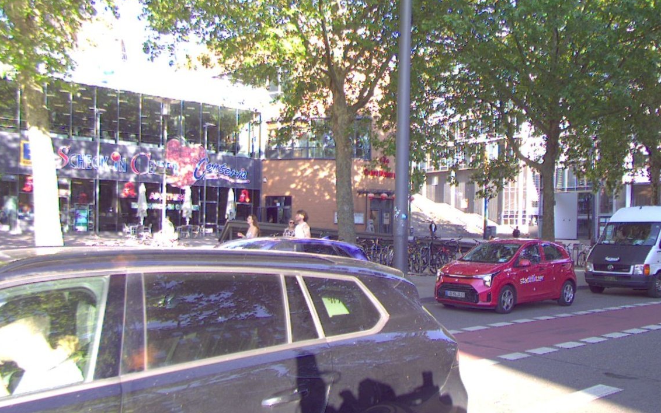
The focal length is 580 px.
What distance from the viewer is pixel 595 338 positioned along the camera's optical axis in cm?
844

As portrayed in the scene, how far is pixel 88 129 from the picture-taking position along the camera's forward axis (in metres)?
40.8

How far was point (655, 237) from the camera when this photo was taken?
15457 mm

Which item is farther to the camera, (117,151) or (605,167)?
(117,151)

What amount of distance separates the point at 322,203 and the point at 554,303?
32991 mm

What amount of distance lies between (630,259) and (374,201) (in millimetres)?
34878

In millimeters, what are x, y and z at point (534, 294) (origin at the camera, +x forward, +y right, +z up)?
(11969, 4278, -1772)

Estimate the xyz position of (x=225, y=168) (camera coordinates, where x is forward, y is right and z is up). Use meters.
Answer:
(45.02, -8.07, 2.80)

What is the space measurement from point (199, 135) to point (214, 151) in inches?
65.0

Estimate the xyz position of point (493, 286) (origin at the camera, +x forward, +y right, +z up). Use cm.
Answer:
(1121, 319, -150)

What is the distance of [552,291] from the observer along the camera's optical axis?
40.9 feet

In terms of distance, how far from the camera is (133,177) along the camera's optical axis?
1613 inches

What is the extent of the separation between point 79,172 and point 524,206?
51.9 metres

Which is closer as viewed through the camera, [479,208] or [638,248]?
[638,248]

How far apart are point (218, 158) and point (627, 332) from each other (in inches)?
1514

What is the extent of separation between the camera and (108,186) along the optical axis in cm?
3985

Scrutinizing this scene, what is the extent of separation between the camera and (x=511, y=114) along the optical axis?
89.6ft

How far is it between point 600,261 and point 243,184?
110 feet

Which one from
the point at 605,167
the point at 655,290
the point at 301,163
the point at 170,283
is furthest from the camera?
the point at 301,163

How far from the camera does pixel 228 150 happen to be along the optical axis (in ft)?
149

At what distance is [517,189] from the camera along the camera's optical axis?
2843 inches

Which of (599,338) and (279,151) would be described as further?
(279,151)

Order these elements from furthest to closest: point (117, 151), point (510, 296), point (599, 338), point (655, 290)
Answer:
point (117, 151)
point (655, 290)
point (510, 296)
point (599, 338)
